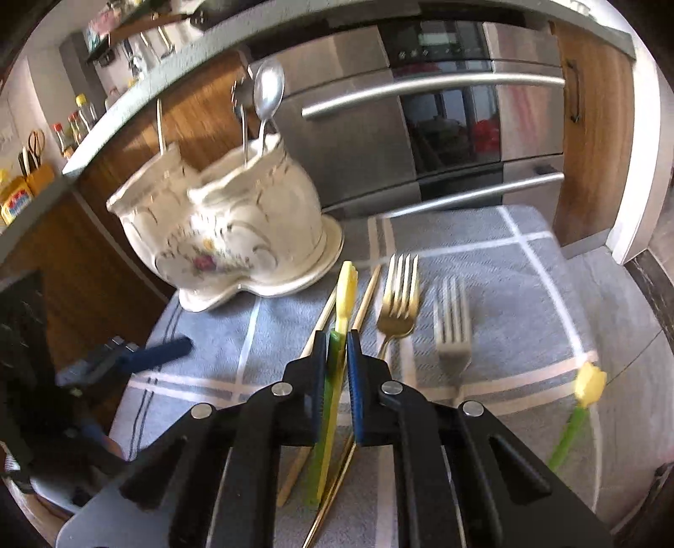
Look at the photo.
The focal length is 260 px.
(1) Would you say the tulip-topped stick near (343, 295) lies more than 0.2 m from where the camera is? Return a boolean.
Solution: False
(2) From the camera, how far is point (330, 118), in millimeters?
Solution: 349 mm
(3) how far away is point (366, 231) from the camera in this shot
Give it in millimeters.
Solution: 249 mm
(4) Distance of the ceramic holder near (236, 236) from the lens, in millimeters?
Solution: 162 mm
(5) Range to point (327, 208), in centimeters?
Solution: 46 cm
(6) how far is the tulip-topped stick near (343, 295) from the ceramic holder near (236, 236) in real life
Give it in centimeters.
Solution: 9 cm
